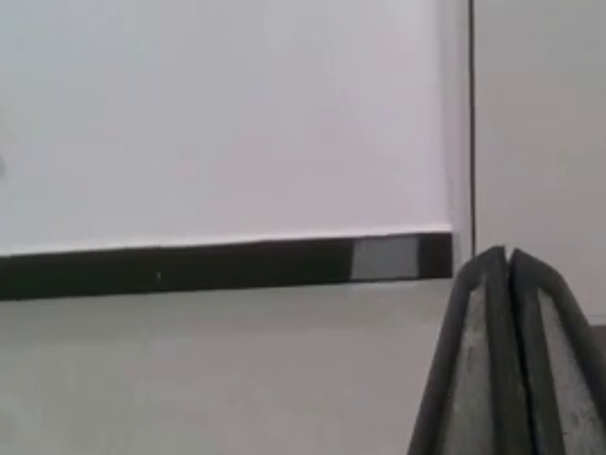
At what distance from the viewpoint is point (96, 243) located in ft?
2.867

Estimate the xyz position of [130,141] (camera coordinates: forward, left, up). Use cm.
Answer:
(80.4, 17.1, 8.5)

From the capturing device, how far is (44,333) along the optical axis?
862 millimetres

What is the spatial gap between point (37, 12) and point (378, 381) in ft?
1.535

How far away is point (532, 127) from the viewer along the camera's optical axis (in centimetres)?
50.4

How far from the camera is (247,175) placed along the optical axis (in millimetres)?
812

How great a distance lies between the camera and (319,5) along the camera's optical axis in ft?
2.334

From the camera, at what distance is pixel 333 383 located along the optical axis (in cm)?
74.5

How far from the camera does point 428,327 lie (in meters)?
0.783

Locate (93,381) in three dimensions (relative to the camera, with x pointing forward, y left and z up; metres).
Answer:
(0.797, 0.212, -0.160)

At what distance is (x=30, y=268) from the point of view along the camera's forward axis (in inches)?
34.90

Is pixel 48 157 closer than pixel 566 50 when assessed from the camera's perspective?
No

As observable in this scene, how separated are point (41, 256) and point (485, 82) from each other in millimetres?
577

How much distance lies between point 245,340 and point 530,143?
1.360 feet

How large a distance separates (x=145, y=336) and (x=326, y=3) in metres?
0.398

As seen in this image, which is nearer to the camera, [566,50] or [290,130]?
[566,50]

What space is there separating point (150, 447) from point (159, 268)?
222mm

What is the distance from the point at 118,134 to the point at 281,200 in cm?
17.3

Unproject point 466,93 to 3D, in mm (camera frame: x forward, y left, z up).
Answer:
(496, -110, 90)

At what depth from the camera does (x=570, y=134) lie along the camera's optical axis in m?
0.505
